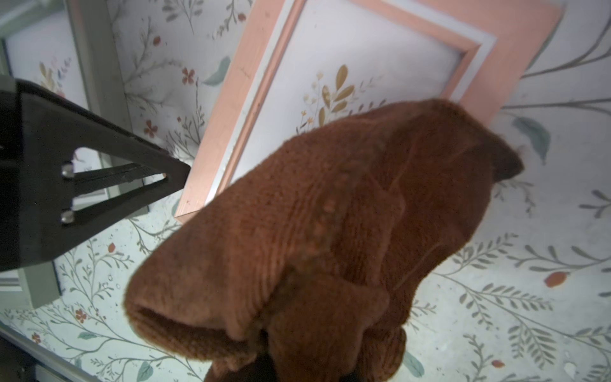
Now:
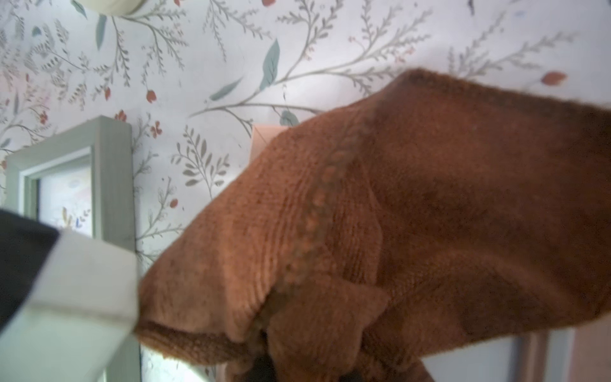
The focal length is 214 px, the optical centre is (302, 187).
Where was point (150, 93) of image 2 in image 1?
out of view
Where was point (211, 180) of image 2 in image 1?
[190, 10]
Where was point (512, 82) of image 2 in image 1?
out of view
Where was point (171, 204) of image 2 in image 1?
[155, 42]
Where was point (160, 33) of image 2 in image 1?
out of view
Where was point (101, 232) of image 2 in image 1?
[90, 64]
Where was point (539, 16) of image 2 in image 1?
out of view
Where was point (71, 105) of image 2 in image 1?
out of view
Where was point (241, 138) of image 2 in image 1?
out of view
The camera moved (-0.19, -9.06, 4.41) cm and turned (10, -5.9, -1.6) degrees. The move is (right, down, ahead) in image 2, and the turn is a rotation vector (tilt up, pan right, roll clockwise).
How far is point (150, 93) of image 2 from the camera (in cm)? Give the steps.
Match in image 1: out of view, so can't triangulate
Depth ≈ 16.8 cm
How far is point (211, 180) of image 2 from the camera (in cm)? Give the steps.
Match in image 1: (190, 10)
Lens distortion: small, but non-square pixels can throw off triangulation
Depth ≈ 14.2 cm
